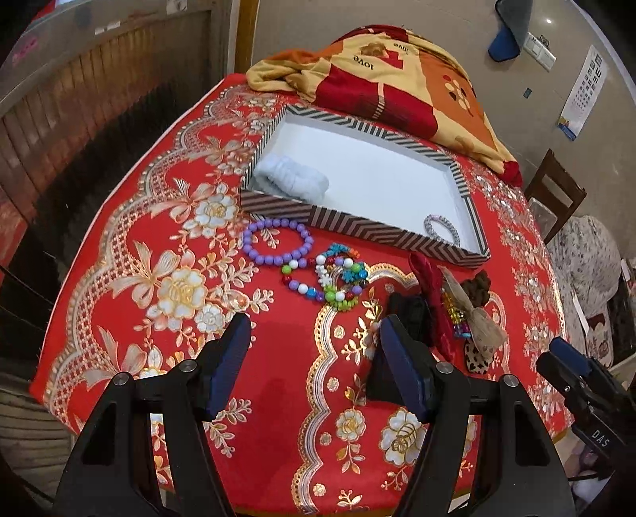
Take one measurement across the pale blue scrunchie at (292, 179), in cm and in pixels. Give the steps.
Actual span ≈ 8.2 cm
Edge pixels: (258, 163), (325, 193)
Span in the image = √((325 - 258)² + (193 - 163)²) = 73 px
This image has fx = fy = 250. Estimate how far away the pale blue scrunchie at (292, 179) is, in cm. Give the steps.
Depth = focal length × actual span / span in the image = 250 × 8.2 / 73 = 28.1 cm
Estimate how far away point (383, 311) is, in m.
0.242
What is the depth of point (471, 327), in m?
0.220
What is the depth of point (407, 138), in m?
0.373
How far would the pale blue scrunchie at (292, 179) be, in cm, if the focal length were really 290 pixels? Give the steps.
Depth = focal length × actual span / span in the image = 290 × 8.2 / 73 = 32.6 cm
